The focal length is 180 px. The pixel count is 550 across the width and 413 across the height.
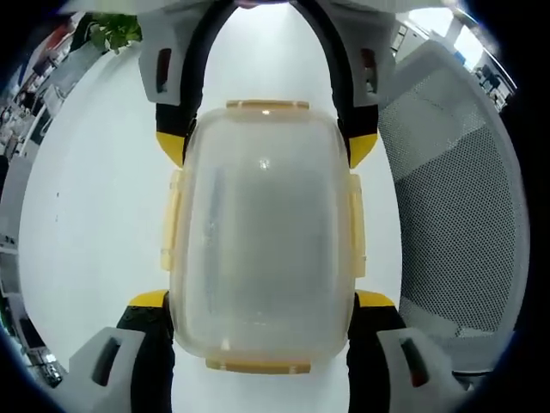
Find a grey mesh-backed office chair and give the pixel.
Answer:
(447, 206)

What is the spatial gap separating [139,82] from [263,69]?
0.947 feet

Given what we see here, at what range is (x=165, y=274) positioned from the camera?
15.5 centimetres

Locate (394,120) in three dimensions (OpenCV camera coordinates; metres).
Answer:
(0.207, -0.148, 0.225)

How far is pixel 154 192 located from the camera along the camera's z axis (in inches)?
6.99

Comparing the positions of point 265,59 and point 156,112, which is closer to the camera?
point 156,112

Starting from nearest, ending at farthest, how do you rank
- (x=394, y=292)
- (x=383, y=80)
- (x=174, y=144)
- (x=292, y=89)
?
(x=383, y=80) < (x=174, y=144) < (x=394, y=292) < (x=292, y=89)

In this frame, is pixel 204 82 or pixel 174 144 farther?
pixel 204 82

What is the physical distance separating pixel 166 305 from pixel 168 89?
12.2cm

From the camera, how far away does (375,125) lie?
92 millimetres

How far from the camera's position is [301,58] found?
0.25 meters

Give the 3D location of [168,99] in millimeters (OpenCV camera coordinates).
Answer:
(-61, -65, 82)

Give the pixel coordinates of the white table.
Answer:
(94,215)

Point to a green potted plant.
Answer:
[116,33]

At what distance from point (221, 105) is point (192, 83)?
0.14 m

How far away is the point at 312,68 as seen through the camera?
0.24 m

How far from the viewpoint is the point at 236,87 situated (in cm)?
21.8

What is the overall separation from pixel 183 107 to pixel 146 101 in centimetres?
24.7

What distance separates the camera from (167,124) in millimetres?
97

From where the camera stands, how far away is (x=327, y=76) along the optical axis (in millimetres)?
231
